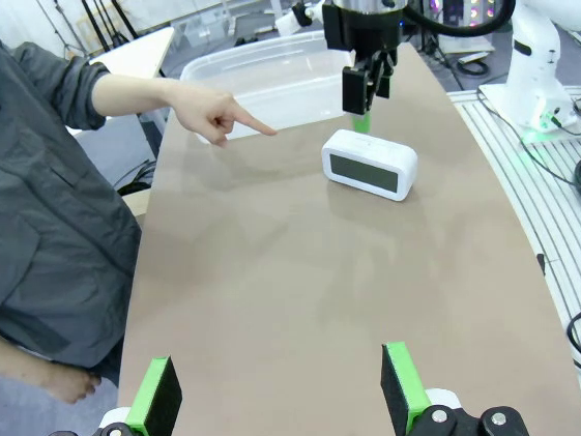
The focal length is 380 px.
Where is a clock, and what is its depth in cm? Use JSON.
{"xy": [379, 166], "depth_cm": 50.1}
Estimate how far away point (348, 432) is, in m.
0.384
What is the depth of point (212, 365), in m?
0.466
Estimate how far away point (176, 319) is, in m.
0.515
